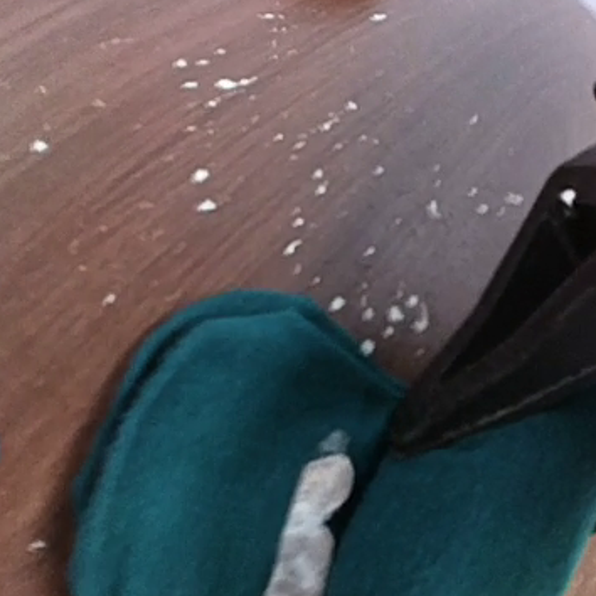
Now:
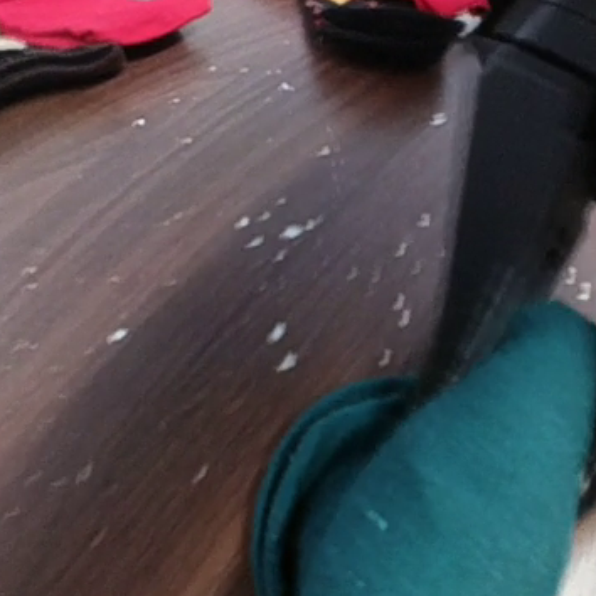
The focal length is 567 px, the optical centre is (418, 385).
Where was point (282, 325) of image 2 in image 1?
[205, 170]
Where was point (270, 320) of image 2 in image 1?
[194, 162]
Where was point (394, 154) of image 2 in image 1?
[333, 36]
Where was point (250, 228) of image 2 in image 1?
[186, 70]
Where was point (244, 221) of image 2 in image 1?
[182, 63]
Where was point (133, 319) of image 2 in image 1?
[56, 132]
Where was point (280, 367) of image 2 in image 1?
[200, 207]
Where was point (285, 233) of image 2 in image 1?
[220, 83]
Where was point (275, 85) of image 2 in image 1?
out of view
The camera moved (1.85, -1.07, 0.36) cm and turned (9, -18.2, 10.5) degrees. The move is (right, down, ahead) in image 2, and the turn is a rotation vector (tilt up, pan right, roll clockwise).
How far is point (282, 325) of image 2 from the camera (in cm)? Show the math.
Match in image 1: (205, 170)
Lens distortion: too large to triangulate
Estimated depth ≈ 14.3 cm
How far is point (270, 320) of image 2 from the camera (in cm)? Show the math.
Match in image 1: (194, 162)
Lens distortion: too large to triangulate
Estimated depth ≈ 14.3 cm
